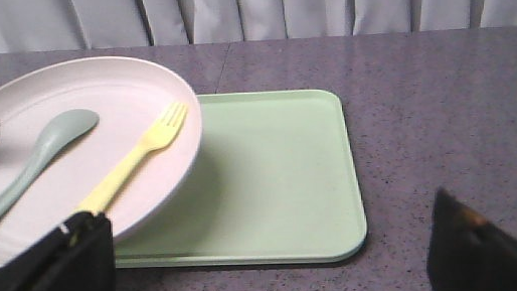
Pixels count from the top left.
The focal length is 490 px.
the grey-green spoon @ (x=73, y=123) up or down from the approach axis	down
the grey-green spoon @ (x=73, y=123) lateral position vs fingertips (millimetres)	171 left
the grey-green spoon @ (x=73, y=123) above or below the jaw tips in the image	above
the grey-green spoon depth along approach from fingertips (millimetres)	317
